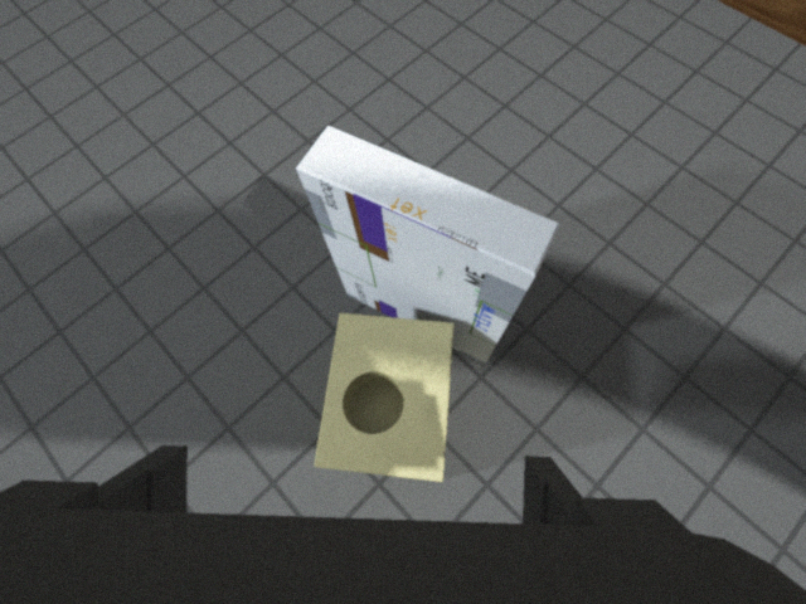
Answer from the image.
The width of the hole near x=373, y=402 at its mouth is 1.0 in.
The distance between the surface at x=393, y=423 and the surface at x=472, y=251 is 3.5 in.
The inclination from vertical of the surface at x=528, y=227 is 90 degrees.
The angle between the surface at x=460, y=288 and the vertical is 0 degrees.
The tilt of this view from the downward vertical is 21 degrees.
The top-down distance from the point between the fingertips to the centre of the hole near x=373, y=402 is 1.2 in.
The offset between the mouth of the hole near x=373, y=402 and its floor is 0.7 in.
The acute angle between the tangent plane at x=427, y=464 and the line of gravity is 90 degrees.
